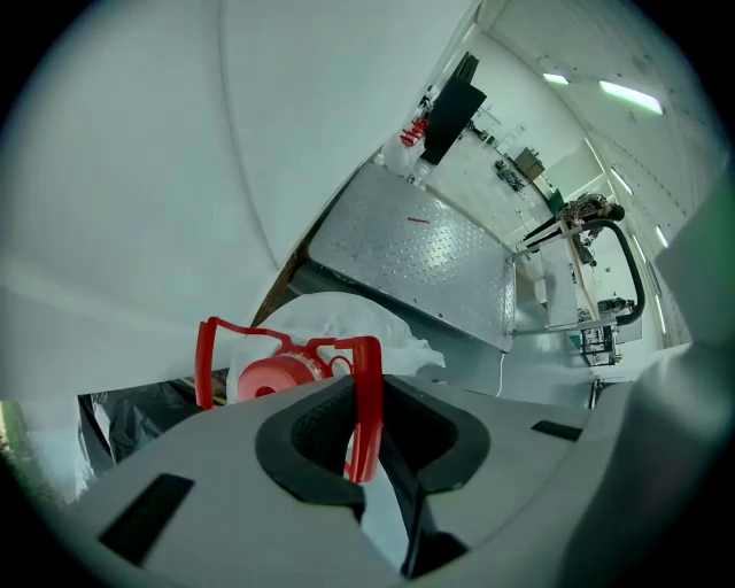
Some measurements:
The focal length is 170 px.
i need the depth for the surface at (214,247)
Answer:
23.6 cm
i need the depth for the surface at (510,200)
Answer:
247.7 cm
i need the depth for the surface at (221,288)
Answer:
30.2 cm
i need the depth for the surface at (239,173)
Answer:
19.8 cm
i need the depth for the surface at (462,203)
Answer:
176.6 cm
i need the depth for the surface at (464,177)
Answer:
206.5 cm
